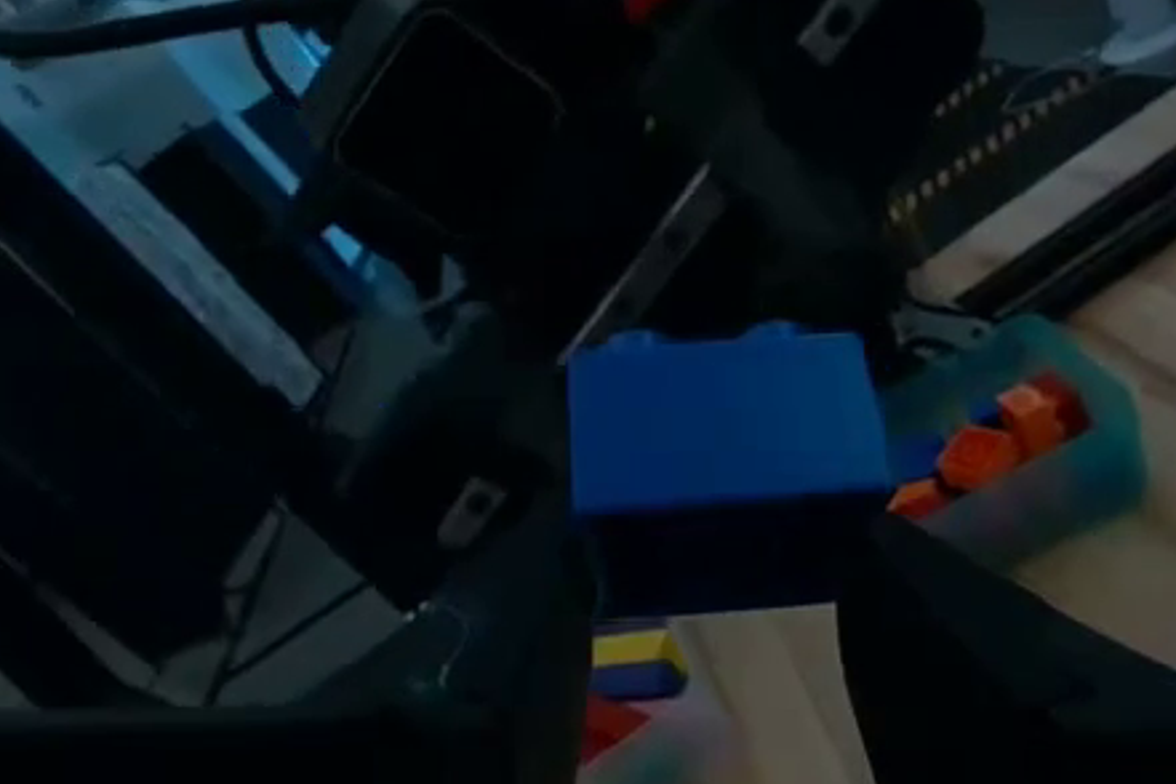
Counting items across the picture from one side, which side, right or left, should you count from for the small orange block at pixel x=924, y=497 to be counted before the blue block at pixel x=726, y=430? Right
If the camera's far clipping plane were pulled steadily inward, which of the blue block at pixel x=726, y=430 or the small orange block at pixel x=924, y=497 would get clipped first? The small orange block
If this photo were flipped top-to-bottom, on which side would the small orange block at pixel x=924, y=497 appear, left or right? Right
